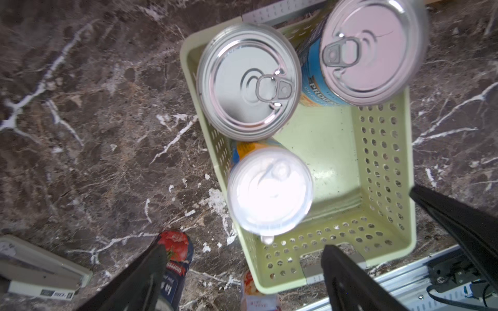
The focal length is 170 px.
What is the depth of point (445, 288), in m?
0.34
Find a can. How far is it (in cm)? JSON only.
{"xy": [249, 66], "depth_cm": 13.5}
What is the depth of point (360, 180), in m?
0.28
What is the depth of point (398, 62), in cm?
14.0
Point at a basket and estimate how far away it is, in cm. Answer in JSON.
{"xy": [351, 144], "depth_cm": 27.0}
